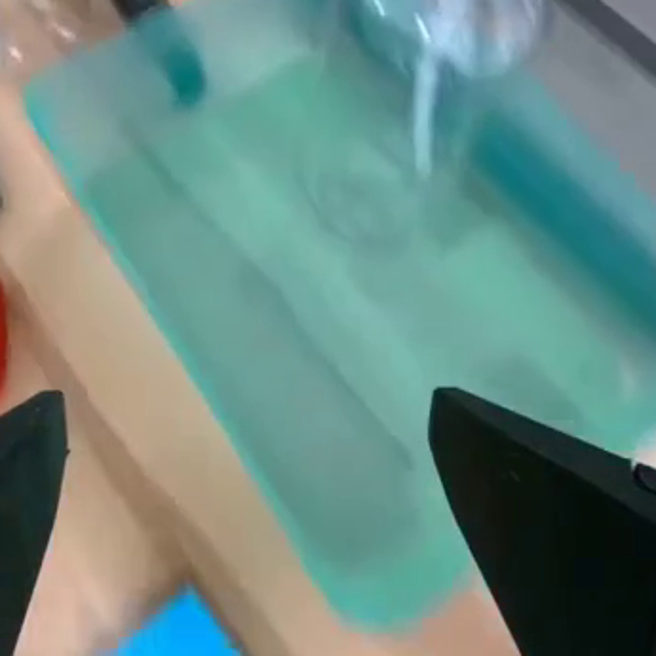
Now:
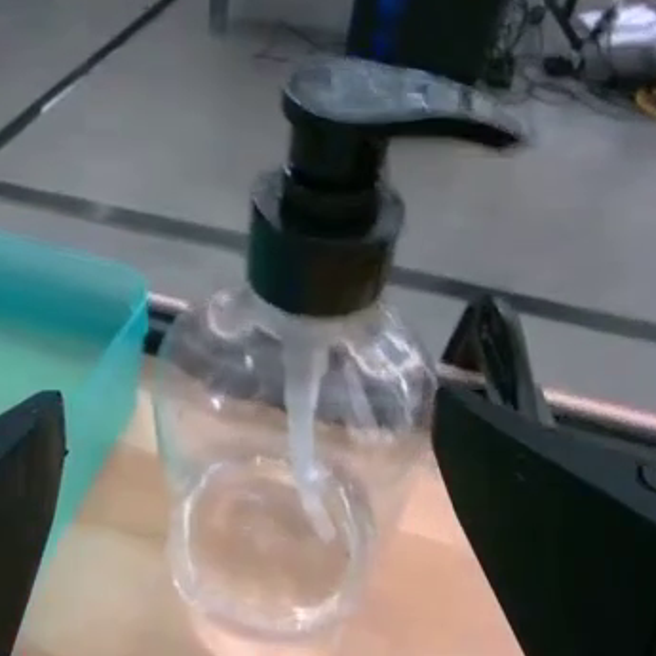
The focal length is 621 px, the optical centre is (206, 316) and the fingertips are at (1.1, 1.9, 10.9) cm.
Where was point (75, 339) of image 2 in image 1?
[621, 314]
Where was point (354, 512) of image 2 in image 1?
out of view
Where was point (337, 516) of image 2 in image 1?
out of view
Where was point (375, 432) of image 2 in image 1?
out of view
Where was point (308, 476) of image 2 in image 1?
out of view
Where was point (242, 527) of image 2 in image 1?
out of view
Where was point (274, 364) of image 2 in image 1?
out of view
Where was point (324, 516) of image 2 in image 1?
out of view
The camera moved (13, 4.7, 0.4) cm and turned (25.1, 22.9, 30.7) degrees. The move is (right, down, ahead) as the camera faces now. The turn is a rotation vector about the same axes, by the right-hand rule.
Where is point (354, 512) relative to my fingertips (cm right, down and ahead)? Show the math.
In image 1: out of view, so can't triangulate
Estimated depth ≈ 16.3 cm
Right of the camera = (x - centre x) * depth / focal length = (354 - 206) * 16.3 / 621 = 3.9 cm
Down from the camera = (y - centre y) * depth / focal length = (512 - 316) * 16.3 / 621 = 5.1 cm
Offset = (right, down, depth) - fingertips = (3.9, 5.1, 16.3) - (1.1, 1.9, 10.9) = (2.8, 3.2, 5.4) cm
Between the fingers? no
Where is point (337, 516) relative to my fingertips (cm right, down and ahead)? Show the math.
In image 1: out of view, so can't triangulate
Estimated depth ≈ 16.4 cm
Right of the camera = (x - centre x) * depth / focal length = (337 - 206) * 16.4 / 621 = 3.5 cm
Down from the camera = (y - centre y) * depth / focal length = (516 - 316) * 16.4 / 621 = 5.3 cm
Offset = (right, down, depth) - fingertips = (3.5, 5.3, 16.4) - (1.1, 1.9, 10.9) = (2.4, 3.4, 5.5) cm
Between the fingers? no
